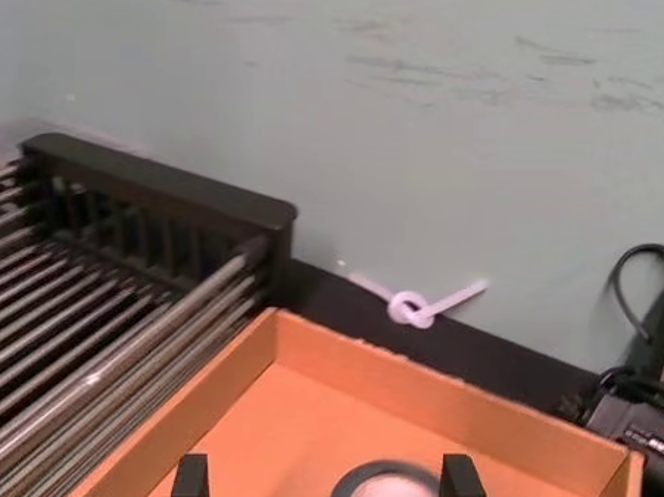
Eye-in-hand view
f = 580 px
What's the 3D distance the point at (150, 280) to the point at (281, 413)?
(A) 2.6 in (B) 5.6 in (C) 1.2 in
(B)
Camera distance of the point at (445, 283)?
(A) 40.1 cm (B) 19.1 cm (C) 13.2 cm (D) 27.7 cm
(A)
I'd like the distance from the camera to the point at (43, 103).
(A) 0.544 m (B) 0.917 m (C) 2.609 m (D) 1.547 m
(A)
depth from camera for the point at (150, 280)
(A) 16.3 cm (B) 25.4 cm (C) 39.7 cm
(C)
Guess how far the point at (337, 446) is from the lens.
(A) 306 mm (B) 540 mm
(A)
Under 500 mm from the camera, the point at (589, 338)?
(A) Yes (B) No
(A)
